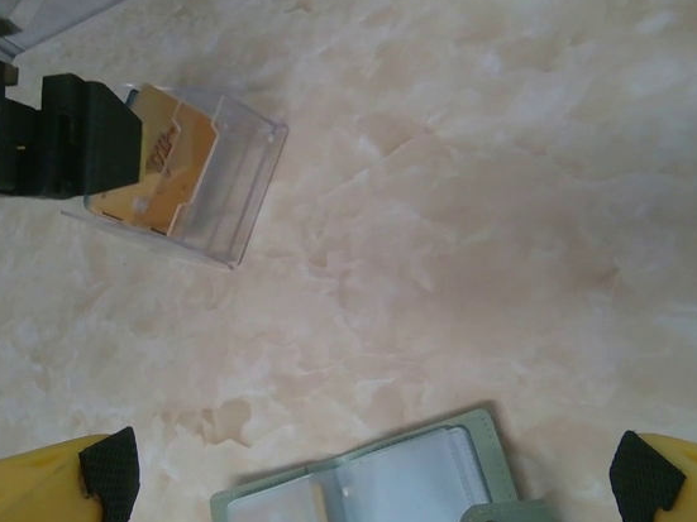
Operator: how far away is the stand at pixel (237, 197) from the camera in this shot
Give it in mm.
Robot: 354 millimeters.
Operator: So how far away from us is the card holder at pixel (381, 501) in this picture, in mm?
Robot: 221 millimeters.
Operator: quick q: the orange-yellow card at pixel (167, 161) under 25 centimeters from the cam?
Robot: No.
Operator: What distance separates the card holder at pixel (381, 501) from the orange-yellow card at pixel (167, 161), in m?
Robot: 0.233 meters.
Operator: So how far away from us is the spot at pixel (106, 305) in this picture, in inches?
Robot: 15.6 inches.
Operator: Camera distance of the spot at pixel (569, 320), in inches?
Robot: 8.4 inches.
